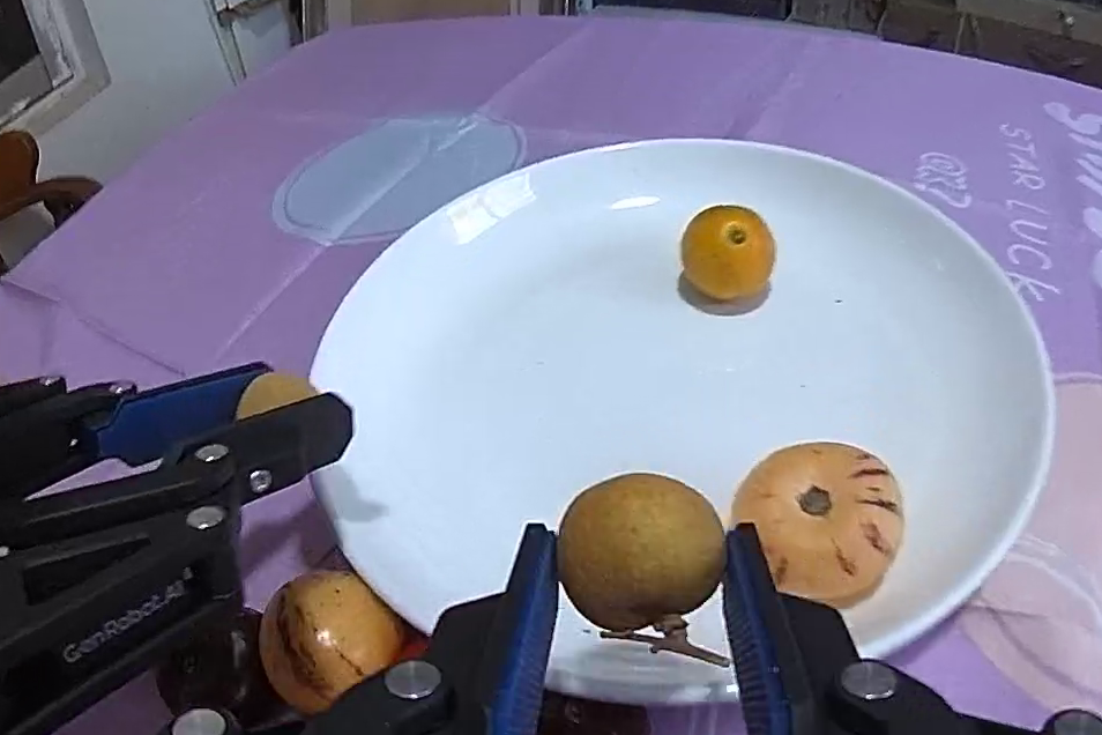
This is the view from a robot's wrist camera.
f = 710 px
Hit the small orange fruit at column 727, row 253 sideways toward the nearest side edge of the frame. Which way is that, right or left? right
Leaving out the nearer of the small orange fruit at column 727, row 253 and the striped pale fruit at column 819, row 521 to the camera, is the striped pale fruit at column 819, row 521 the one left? no
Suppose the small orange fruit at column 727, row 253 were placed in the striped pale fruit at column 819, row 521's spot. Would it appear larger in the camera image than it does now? yes
